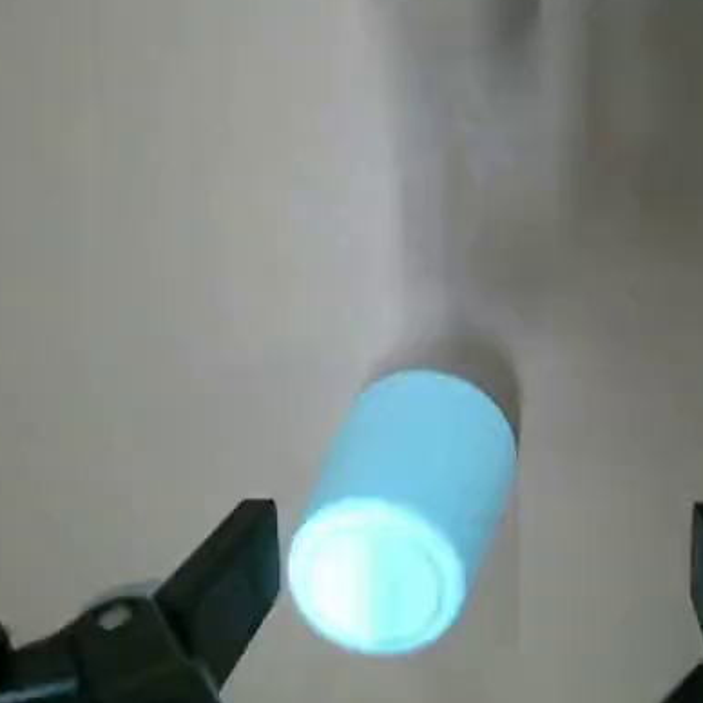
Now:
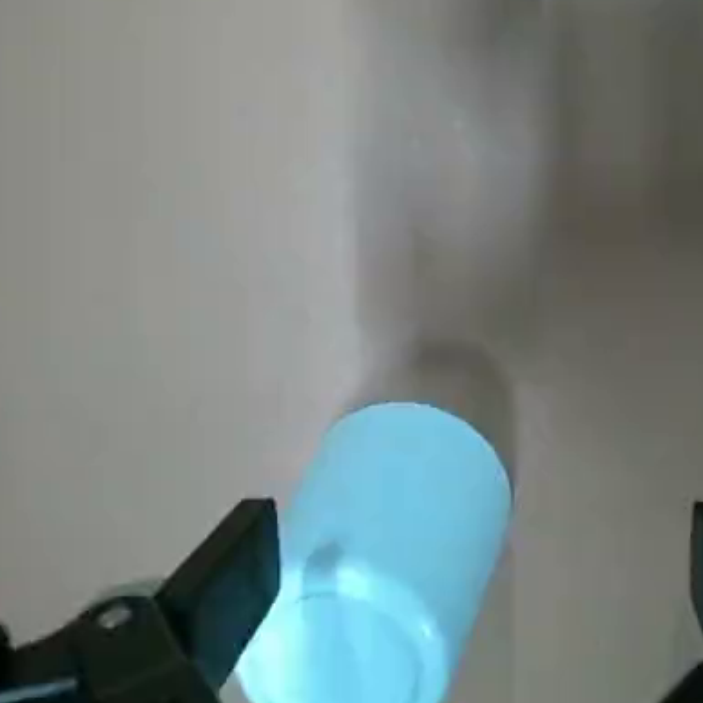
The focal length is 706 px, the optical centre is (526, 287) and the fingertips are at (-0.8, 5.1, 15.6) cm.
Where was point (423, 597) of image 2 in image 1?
[443, 530]
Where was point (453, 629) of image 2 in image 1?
[469, 555]
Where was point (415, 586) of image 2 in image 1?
[437, 521]
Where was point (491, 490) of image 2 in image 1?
[499, 446]
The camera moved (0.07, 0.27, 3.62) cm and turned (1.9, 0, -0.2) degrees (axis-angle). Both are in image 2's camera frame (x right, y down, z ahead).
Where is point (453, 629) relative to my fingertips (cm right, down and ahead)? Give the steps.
In image 1: (469, 555)
Lens distortion: small
With the camera's turn undone = (469, 555) rotated by (-1.9, 0, 0.2) degrees = (467, 582)
Shift in y = 582 - 629 = -47 px
Pixels from centre = 582 - 287 = 295 px
Depth = (focal length · move down - pixels from centre · move ahead) / shift = (706 · 0.27 - 295 · 3.62) / (-47) = (190.62 - 1067.9) / (-47) = -877.28 / (-47) = 18.7 cm
Right of the camera = (x - centre x) · depth / focal length = (453 - 526) · 18.7 / 706 = -1.9 cm
Down from the camera = (y - centre y) · depth / focal length = (629 - 287) · 18.7 / 706 = 9.1 cm
From the fingertips = (right, down, depth) - fingertips = (-1.9, 9.1, 18.7) - (-0.8, 5.1, 15.6) = (-1.1, 4.0, 3.1) cm
Between the fingers? no
